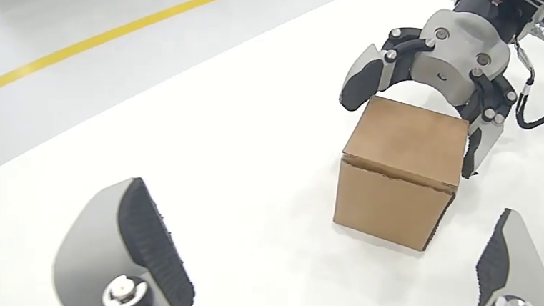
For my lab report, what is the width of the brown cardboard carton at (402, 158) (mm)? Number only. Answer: 80
